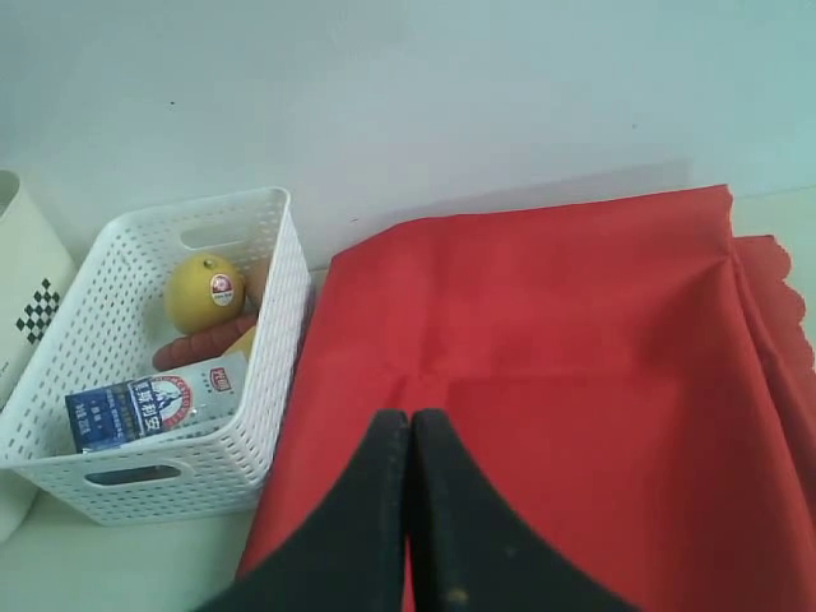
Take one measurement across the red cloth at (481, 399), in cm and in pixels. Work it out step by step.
Real size ≈ 28.1 cm
Opposite edges: (292, 399), (800, 399)
Size in pixels = 800 - 292 = 508 px
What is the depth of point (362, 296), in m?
0.437
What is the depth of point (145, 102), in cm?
41.6
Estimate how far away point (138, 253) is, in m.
0.488
